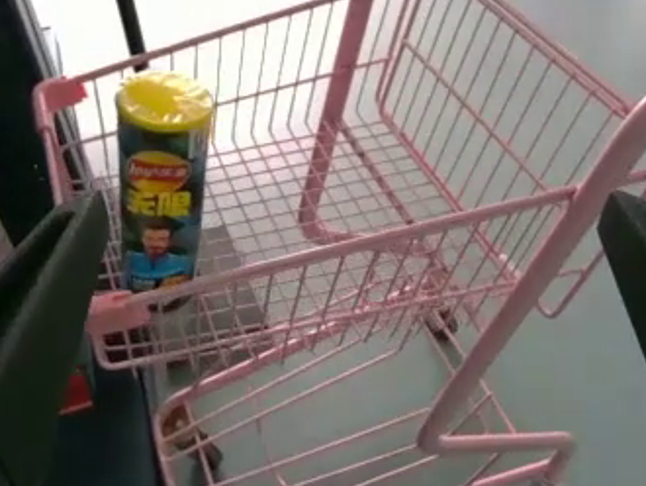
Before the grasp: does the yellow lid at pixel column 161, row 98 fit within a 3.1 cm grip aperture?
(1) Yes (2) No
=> (2)
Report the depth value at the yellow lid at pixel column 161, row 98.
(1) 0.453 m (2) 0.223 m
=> (1)
